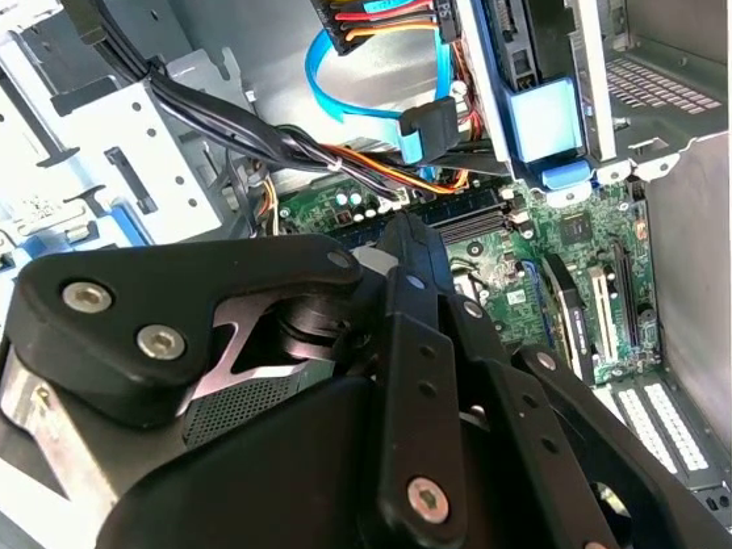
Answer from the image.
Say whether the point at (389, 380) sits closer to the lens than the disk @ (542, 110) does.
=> yes
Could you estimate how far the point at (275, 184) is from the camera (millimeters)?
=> 363mm, roughly.
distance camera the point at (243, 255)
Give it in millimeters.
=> Approximately 100mm.
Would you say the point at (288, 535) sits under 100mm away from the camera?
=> yes
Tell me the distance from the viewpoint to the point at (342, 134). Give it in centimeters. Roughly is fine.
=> 36cm, roughly.
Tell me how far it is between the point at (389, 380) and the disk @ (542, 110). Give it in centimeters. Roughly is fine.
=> It comes to 14cm.
